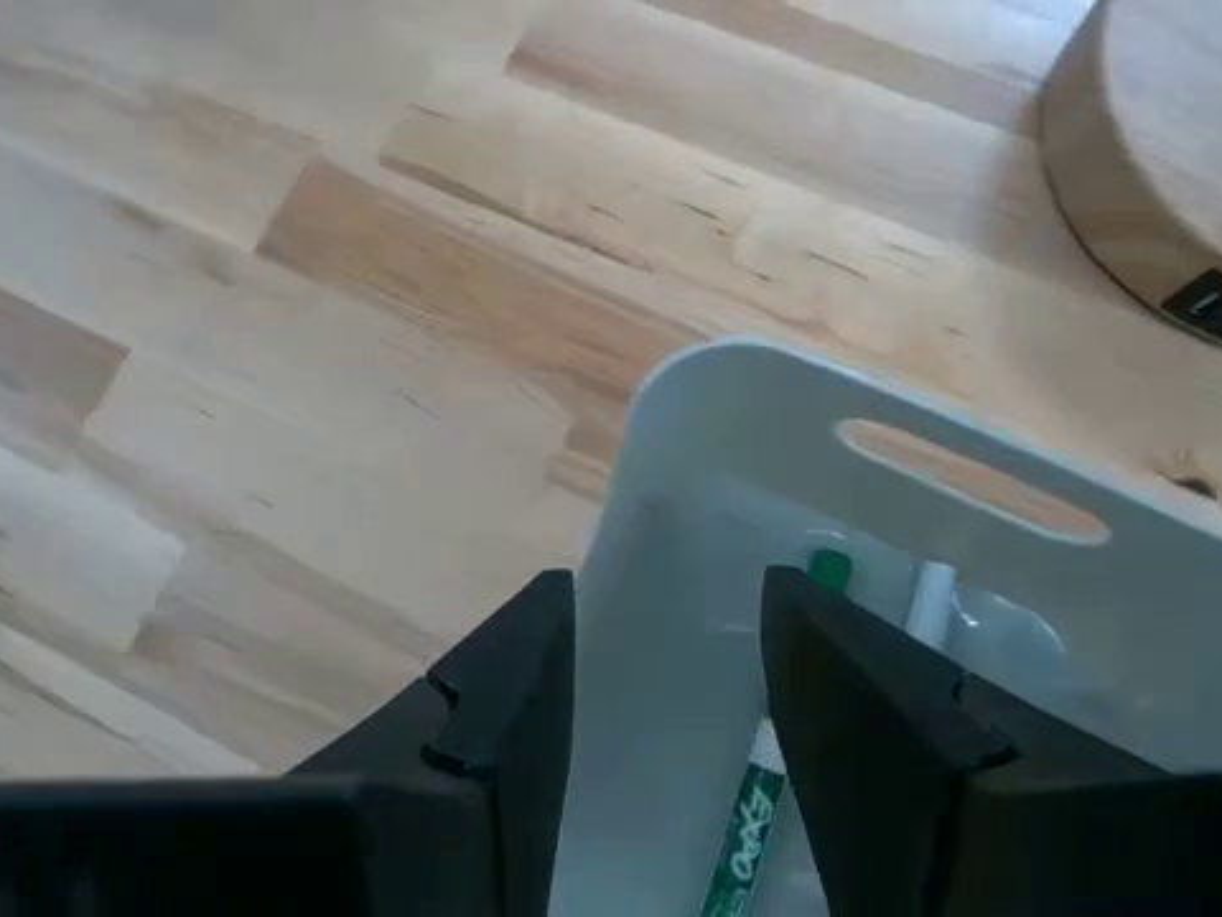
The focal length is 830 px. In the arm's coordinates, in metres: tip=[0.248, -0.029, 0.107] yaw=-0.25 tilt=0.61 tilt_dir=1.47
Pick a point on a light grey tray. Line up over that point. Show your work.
Light grey tray: at (1042, 650)
Going straight down, the gripper lands at: (684, 631)
Offset right in the image ≈ 0.094 m
Offset up in the image ≈ -0.005 m
Image right, in the arm's axes = (cos(yaw), sin(yaw)) = (cos(-0.25), sin(-0.25)) = (0.969, -0.247)
Image up, in the arm's axes = (-sin(yaw), cos(yaw)) = (0.247, 0.969)
Move = offset right × image right + offset up × image up = 0.094 × (0.969, -0.247) + (-0.005) × (0.247, 0.969) = (0.090, -0.028) m
New position = tip + move = (0.248, -0.029) + (0.090, -0.028) = (0.338, -0.057) m
Distance to move = √(0.090² + (-0.028)²) = 0.094 m
Lined up before moving (within 0.02 m)? 0.094 ≥ 0.02, so no
